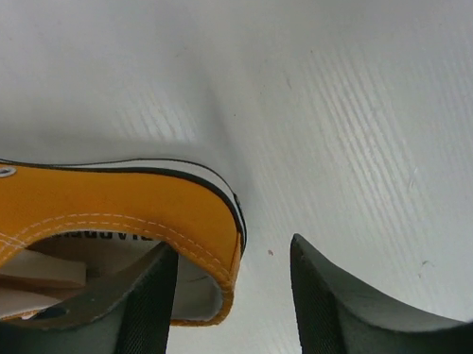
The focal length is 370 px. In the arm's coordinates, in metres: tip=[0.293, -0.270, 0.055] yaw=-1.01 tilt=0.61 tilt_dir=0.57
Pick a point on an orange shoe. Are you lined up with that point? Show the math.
Orange shoe: at (23, 233)
Spot straight below the gripper: (231, 243)
Error right in the image ≈ -0.071 m
Error up in the image ≈ 0.013 m
Image right, in the arm's axes = (cos(yaw), sin(yaw)) = (cos(-1.01), sin(-1.01)) = (0.532, -0.847)
Image up, in the arm's axes = (-sin(yaw), cos(yaw)) = (0.847, 0.532)
Move = error right × image right + error up × image up = -0.071 × (0.532, -0.847) + 0.013 × (0.847, 0.532) = (-0.027, 0.067) m
Target = tip + move = (0.293, -0.270) + (-0.027, 0.067) = (0.266, -0.203) m
Distance to move = √((-0.027)² + 0.067²) = 0.072 m
Lined up (within 0.02 m)? 0.072 ≥ 0.02, so no
